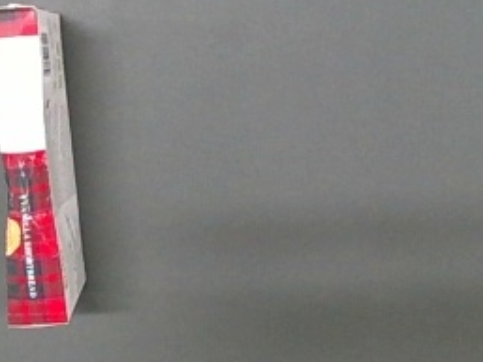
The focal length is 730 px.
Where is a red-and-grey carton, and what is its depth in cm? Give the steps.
Position in the image: (29, 167)
Opposite edges: (15, 4), (52, 324)
Apparent size = sqrt((52 - 15)^2 + (324 - 4)^2) = 322 px
Physical size: about 21.5 cm
Distance from the camera = focal length * physical size / apparent size = 730 * 21.5 / 322 = 48.7 cm
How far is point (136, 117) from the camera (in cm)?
52.8
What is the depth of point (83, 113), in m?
0.528
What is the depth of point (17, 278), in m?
0.492
